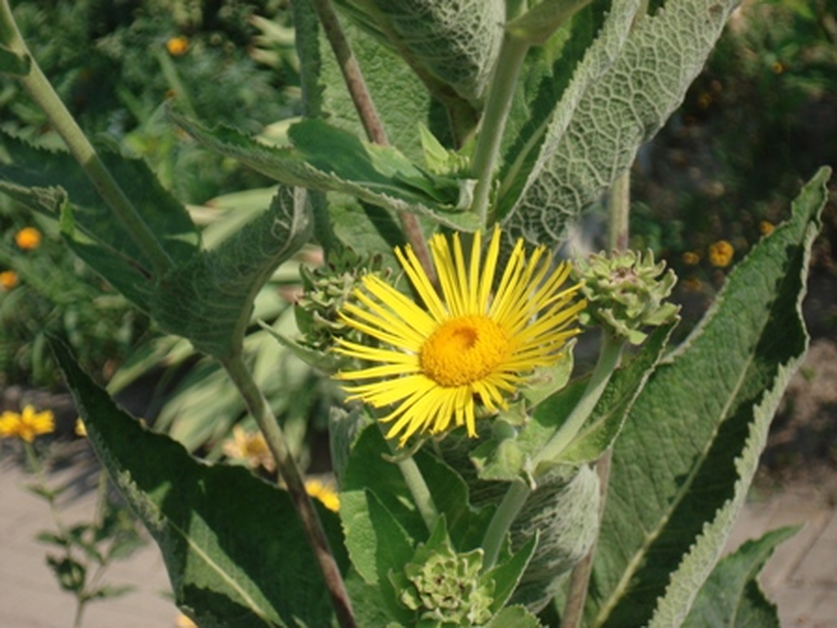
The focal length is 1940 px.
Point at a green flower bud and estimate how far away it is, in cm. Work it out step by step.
Location: (329, 298)
Endpoints: (305, 346), (354, 251)
Span in pixels = sqrt((354 - 305)^2 + (346 - 251)^2) = 107 px
Actual span ≈ 3.2 cm
Distance from the camera = focal length * actual span / span in pixels = 1940 * 3.2 / 107 = 58.0 cm
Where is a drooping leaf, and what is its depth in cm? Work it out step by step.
Location: (339, 169)
Endpoints: (174, 120), (477, 221)
Span in pixels = sqrt((477 - 174)^2 + (221 - 120)^2) = 319 px
Actual span ≈ 9.4 cm
Distance from the camera = focal length * actual span / span in pixels = 1940 * 9.4 / 319 = 57.2 cm
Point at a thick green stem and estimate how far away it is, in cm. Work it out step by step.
Location: (496, 122)
Endpoints: (482, 225), (512, 36)
Span in pixels = sqrt((512 - 482)^2 + (225 - 36)^2) = 191 px
Actual span ≈ 5.4 cm
Distance from the camera = focal length * actual span / span in pixels = 1940 * 5.4 / 191 = 54.8 cm
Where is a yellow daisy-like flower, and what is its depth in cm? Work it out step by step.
Location: (458, 333)
Endpoints: (346, 391), (568, 273)
Span in pixels = sqrt((568 - 346)^2 + (391 - 273)^2) = 251 px
Actual span ≈ 7.5 cm
Distance from the camera = focal length * actual span / span in pixels = 1940 * 7.5 / 251 = 58.0 cm
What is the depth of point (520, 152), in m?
0.61
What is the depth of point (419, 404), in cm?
56.6
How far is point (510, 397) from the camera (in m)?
0.57
